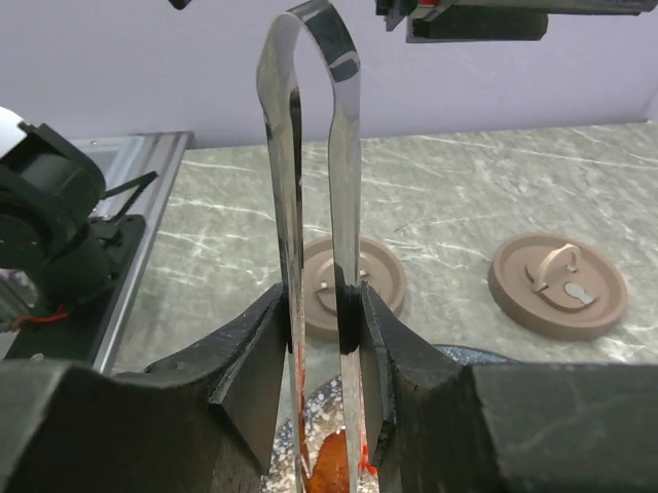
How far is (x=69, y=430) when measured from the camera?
1.27 inches

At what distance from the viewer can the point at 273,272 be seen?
1.325 ft

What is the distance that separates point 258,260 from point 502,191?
0.303 metres

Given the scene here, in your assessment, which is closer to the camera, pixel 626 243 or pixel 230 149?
pixel 626 243

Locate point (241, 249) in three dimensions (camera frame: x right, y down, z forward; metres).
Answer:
(-0.101, 0.005, 0.429)

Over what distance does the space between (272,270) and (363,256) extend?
92 mm

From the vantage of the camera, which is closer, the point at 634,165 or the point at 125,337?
the point at 125,337

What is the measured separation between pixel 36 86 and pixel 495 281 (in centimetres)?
62.2

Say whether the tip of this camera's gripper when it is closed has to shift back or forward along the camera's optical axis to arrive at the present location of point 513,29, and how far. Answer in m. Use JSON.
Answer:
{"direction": "forward", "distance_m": 0.093}

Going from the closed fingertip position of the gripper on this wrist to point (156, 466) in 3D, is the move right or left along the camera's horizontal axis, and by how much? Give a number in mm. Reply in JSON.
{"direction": "left", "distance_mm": 16}

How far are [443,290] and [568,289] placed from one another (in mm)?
108

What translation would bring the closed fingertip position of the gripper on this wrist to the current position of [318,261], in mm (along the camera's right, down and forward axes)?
(-13, -2, 245)

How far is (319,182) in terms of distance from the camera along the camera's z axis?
0.510m

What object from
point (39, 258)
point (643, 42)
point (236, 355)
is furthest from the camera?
point (643, 42)

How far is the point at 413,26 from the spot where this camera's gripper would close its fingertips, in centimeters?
18.5

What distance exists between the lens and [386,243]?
1.412 ft

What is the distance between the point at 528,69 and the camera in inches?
22.55

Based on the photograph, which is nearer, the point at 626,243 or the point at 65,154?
the point at 65,154

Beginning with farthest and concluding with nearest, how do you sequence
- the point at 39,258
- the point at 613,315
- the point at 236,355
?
the point at 613,315 → the point at 39,258 → the point at 236,355

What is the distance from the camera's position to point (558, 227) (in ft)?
1.454

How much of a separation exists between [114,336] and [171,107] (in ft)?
1.167

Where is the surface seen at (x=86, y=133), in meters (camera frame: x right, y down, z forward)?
(-0.366, -0.163, 0.587)

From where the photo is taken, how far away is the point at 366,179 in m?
0.516

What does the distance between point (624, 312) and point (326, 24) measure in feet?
1.304

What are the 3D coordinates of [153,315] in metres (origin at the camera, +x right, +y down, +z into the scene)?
(-0.168, 0.066, 0.369)

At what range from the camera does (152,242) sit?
438mm

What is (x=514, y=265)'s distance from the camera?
15.23 inches
